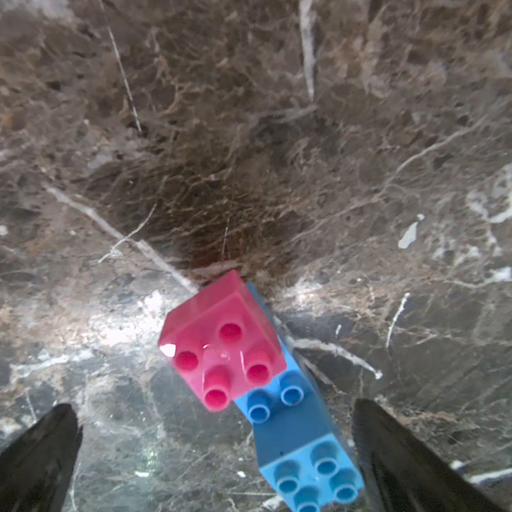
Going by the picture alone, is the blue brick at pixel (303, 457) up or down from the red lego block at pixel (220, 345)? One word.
down
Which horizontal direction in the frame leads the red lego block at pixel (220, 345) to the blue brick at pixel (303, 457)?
right
